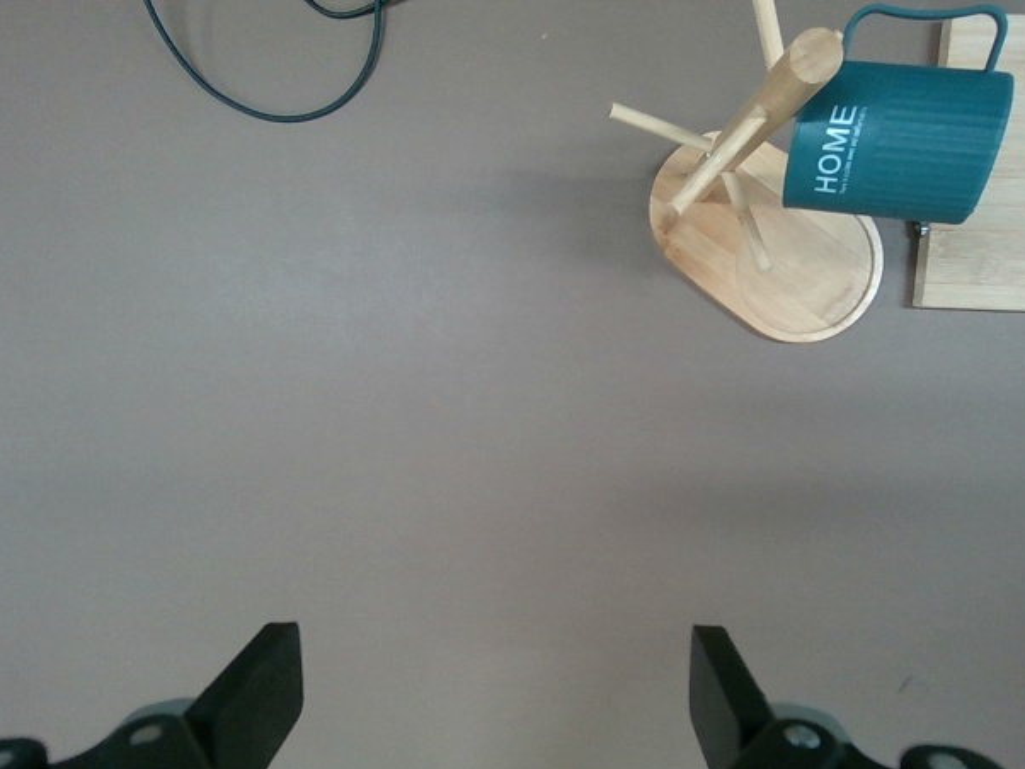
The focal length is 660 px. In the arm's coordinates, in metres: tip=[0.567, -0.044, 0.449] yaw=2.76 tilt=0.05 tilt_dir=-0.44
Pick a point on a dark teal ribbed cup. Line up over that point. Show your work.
Dark teal ribbed cup: at (896, 140)
Where the gripper would land: (549, 440)
Error right in the image ≈ 0.190 m
Error up in the image ≈ 0.184 m
Image right, in the arm's axes = (cos(yaw), sin(yaw)) = (cos(2.76), sin(2.76)) = (-0.928, 0.372)
Image up, in the arm's axes = (-sin(yaw), cos(yaw)) = (-0.372, -0.928)
Move = error right × image right + error up × image up = 0.190 × (-0.928, 0.372) + 0.184 × (-0.372, -0.928) = (-0.245, -0.100) m
Goal = tip + move = (0.567, -0.044) + (-0.245, -0.100) = (0.322, -0.144) m
Distance to move = √((-0.245)² + (-0.100)²) = 0.265 m
Lined up before moving (within 0.02 m)? 0.265 ≥ 0.02, so no
